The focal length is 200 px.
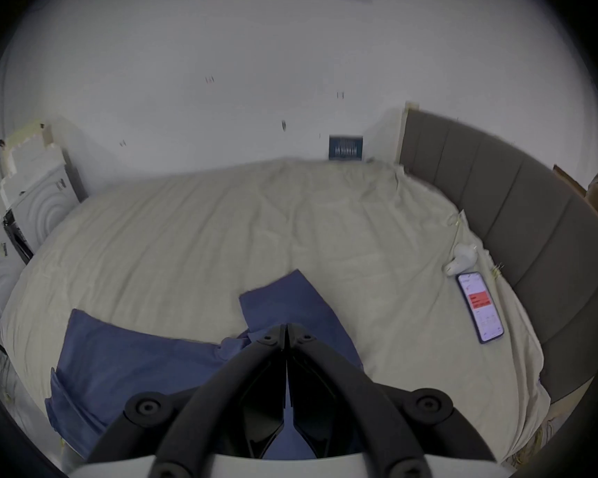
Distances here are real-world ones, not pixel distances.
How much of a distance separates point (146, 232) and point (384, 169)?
93.5cm

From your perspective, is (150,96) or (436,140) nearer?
(436,140)

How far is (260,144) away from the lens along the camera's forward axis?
0.898m

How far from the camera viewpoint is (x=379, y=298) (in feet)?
1.076

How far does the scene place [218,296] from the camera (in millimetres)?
337

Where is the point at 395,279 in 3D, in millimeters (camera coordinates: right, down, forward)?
(190, 79, 355)

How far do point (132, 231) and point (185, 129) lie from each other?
2.044ft

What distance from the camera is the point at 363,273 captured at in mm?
373

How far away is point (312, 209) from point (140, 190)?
2.873 ft

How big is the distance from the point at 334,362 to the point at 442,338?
12.87 inches

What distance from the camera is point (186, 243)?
0.447 metres

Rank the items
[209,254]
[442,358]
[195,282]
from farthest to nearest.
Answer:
[209,254]
[195,282]
[442,358]

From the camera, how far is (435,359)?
0.232m

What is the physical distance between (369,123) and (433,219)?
24.69 inches

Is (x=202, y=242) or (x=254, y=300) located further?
(x=202, y=242)

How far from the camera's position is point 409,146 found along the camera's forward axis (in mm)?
739

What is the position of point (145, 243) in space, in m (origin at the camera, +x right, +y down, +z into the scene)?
(-0.434, 0.012, 0.449)

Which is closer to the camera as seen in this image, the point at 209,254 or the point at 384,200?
the point at 209,254

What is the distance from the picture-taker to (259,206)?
0.571m

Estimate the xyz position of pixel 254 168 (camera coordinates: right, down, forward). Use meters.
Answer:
(-0.198, -0.315, 0.830)

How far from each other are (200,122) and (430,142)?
103.2 cm

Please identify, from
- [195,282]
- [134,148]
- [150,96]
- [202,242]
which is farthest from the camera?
[134,148]

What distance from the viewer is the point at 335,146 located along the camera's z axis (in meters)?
0.918
